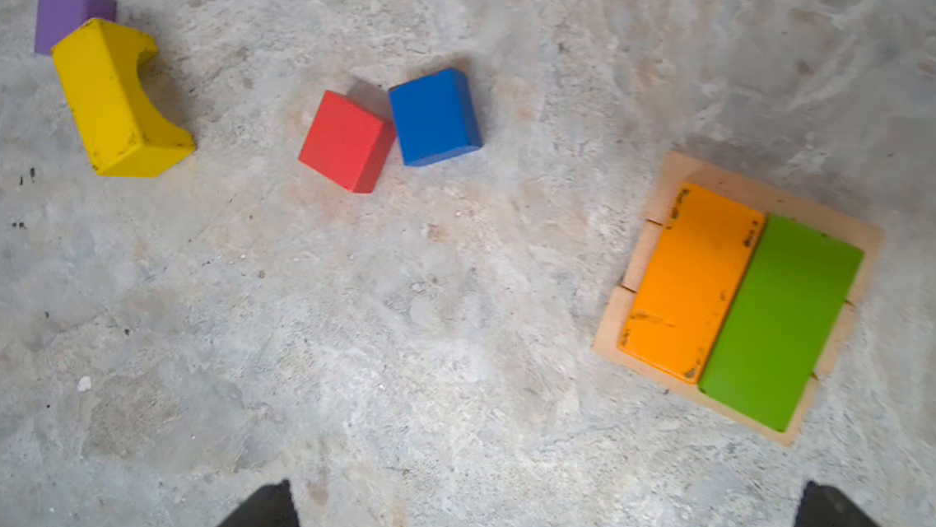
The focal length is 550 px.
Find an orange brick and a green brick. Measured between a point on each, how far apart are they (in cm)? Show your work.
Orange brick: at (691, 282), depth ≈ 18.3 cm
Green brick: at (781, 324), depth ≈ 17.6 cm
Difference in the image plane ≈ 2.9 cm
Depth difference = 18.3 − 17.6 = 0.7 cm
Distance = √(difference in the image plane² + depth difference²) = √(2.9² + 0.7²) = 3.0 cm
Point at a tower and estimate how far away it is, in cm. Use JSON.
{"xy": [738, 298], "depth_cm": 17.9}
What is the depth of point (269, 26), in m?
0.251
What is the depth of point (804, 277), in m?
0.174
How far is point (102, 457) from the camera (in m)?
0.277
